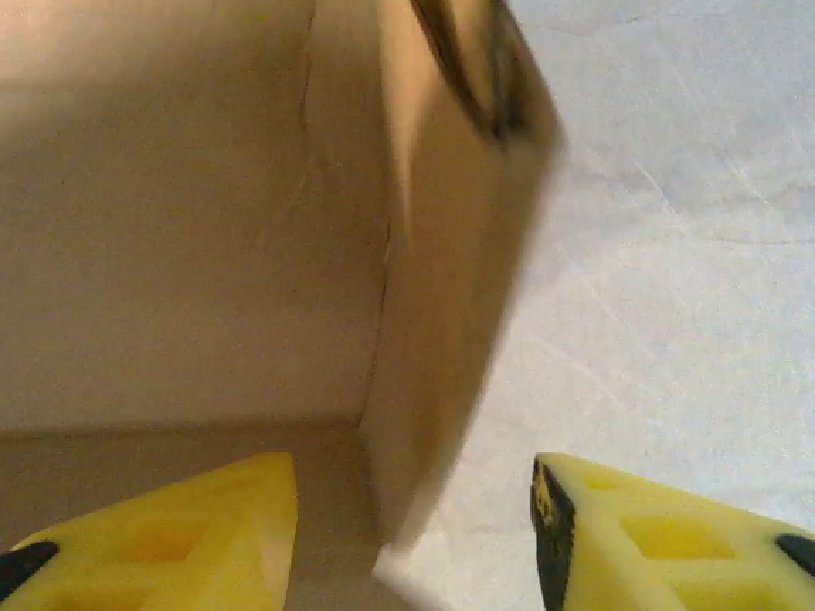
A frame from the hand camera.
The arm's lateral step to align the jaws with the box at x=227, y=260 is 5.3cm to the left.
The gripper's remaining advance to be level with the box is 7.7cm.
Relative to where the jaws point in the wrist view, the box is 0.5cm up.
